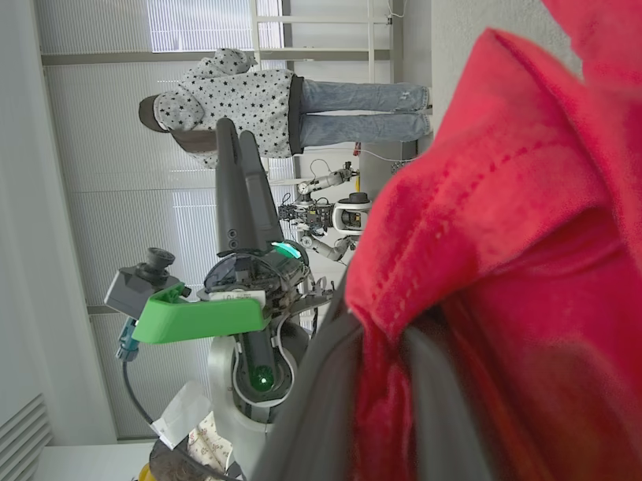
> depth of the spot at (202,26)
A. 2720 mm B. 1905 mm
A. 2720 mm
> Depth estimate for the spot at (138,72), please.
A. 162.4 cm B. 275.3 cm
B. 275.3 cm
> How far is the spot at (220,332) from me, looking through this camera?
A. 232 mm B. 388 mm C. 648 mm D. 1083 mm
A. 232 mm
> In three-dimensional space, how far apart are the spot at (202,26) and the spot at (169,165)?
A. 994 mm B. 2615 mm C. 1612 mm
A. 994 mm
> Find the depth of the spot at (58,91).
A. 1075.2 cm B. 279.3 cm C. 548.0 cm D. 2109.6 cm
B. 279.3 cm
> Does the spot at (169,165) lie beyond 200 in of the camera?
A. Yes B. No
B. No
